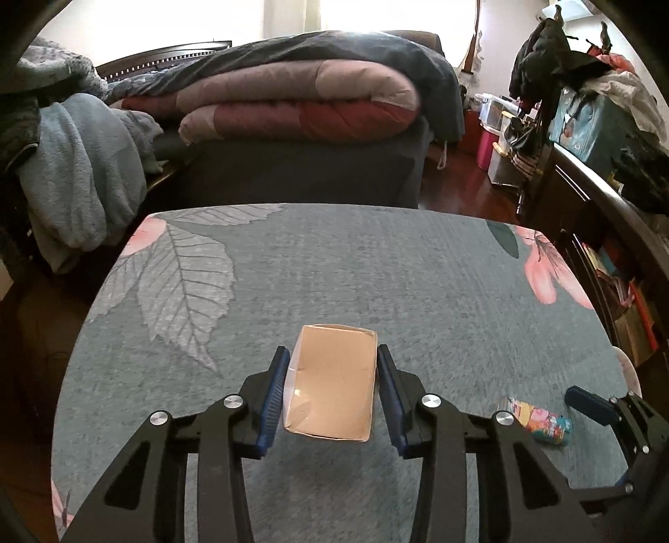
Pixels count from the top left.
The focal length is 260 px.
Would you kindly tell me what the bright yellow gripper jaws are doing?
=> The jaws are black, not yellow; they're around a tan box-like object.
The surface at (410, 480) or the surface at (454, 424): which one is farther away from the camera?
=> The surface at (410, 480)
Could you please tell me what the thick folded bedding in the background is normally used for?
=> It is normally used to keep a person warm and comfortable while sleeping.
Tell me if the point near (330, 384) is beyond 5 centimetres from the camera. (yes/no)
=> Yes
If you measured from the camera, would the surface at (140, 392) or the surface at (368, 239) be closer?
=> The surface at (140, 392)
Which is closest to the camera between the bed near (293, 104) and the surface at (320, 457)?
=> The surface at (320, 457)
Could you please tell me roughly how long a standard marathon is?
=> About 42.2 kilometres.
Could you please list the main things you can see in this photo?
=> I can see black gripper jaws holding a tan box-like object, a small colourful wrapped item, a table with a grey floral cover, folded bedding, and a cluttered room behind.
